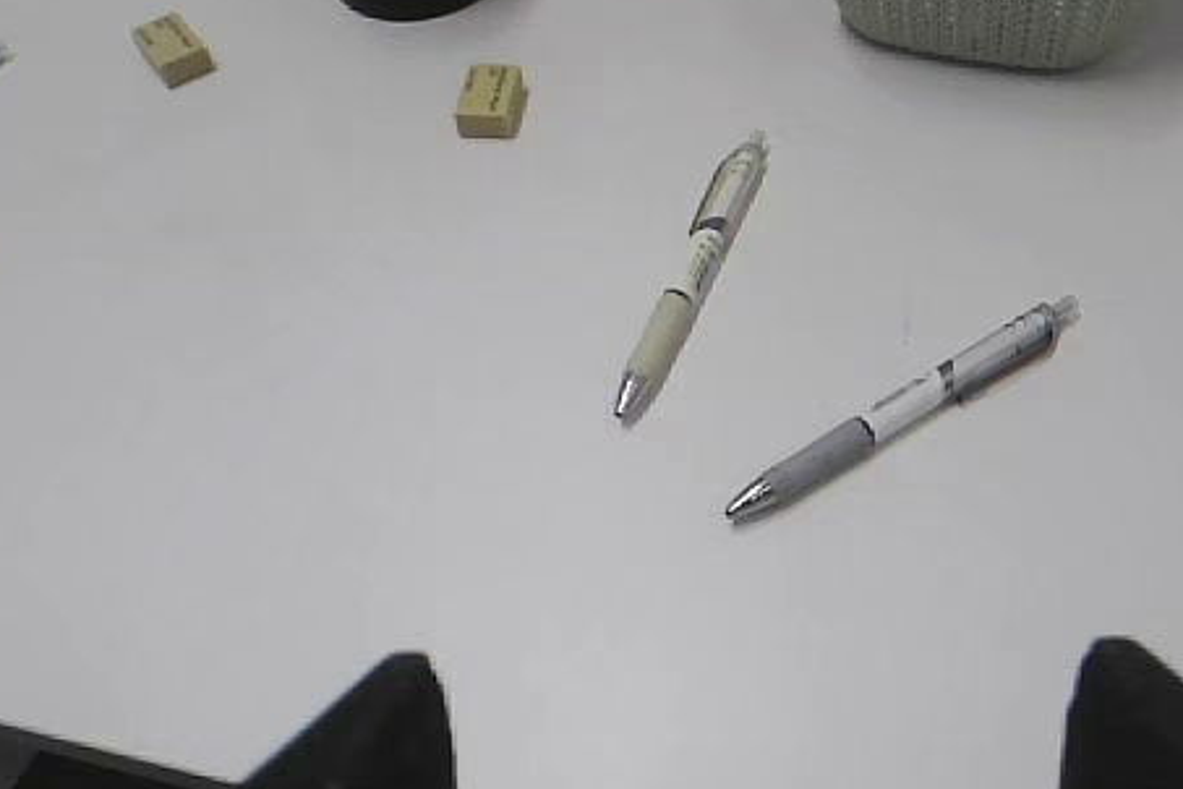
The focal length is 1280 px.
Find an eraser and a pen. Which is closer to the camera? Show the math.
Eraser: at (494, 87), depth ≈ 50.6 cm
Pen: at (1027, 335), depth ≈ 42.4 cm
Comparison: 42.4 < 50.6
Closer to the camera: pen
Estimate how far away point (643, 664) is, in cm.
36.6
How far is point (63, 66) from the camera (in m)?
0.541
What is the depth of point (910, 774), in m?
0.344
